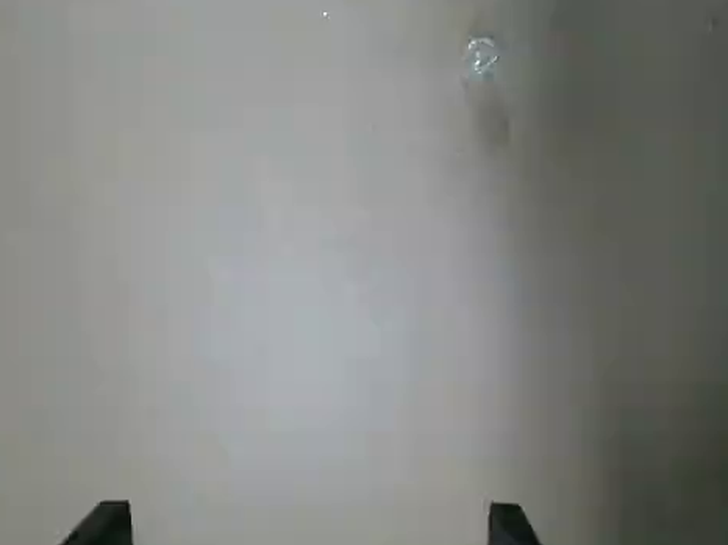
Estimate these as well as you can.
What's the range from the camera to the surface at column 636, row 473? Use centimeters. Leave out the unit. 61.1
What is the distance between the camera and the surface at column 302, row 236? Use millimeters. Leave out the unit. 588
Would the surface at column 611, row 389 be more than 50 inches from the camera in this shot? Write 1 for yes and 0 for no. 0
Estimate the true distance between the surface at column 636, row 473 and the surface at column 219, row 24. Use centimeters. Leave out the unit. 59.6
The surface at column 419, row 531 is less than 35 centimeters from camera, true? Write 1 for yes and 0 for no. 0
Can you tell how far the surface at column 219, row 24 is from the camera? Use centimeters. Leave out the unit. 55.8
